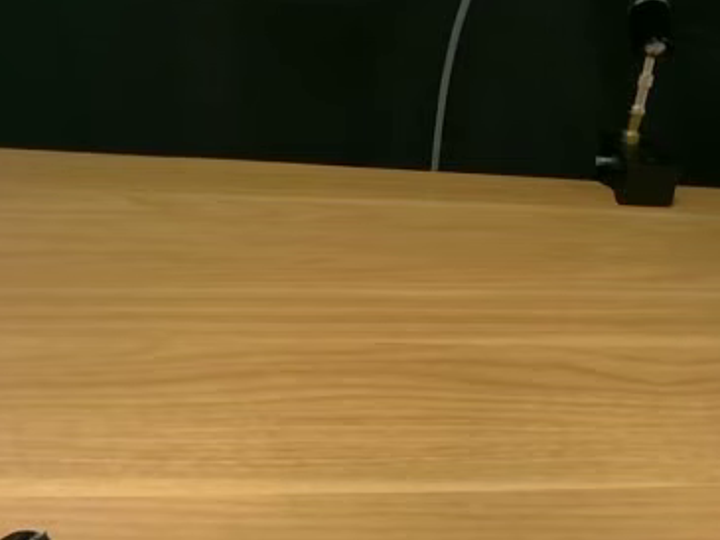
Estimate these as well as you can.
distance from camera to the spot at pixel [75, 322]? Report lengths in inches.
15.7 in.
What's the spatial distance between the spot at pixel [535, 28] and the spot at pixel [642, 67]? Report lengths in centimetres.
11.1 cm.
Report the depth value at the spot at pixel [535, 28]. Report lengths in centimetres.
66.8 cm.
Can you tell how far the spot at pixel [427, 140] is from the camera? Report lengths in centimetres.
70.9 cm.
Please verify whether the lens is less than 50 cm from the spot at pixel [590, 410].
Yes.
